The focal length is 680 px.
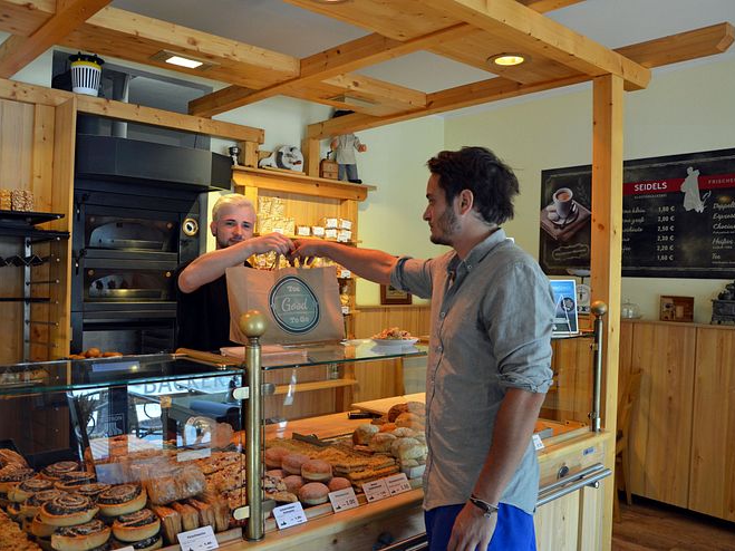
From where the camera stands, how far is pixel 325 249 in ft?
7.27

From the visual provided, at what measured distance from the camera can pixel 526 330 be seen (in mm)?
1535

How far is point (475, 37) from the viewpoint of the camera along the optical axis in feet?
9.60

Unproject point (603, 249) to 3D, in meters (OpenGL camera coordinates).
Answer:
(1.13, 0.12, -3.23)

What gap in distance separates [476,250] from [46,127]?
3067 mm

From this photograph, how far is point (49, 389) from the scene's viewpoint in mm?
1316

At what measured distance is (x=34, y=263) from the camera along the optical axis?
12.0ft

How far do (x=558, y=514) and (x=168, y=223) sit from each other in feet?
9.63

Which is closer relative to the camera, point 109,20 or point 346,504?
point 346,504

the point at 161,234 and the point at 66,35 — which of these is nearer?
the point at 66,35

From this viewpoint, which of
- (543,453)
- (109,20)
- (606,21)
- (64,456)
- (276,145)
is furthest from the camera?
(276,145)

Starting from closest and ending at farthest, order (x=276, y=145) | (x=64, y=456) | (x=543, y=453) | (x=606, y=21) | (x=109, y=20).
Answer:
(x=64, y=456) → (x=543, y=453) → (x=109, y=20) → (x=606, y=21) → (x=276, y=145)

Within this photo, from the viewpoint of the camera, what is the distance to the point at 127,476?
5.19ft

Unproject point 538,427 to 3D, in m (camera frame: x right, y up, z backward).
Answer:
(0.67, -0.60, -2.65)

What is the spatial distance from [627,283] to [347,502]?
152 inches

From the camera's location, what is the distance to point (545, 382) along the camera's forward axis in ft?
5.05

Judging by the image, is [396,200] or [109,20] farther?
[396,200]

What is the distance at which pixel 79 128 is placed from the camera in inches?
149

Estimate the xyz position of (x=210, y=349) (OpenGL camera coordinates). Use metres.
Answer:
(-0.58, -0.27, -2.47)

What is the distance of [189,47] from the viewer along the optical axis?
129 inches

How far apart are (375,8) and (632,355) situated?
323 centimetres

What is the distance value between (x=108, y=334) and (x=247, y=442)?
2.82m

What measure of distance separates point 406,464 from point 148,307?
8.39 feet
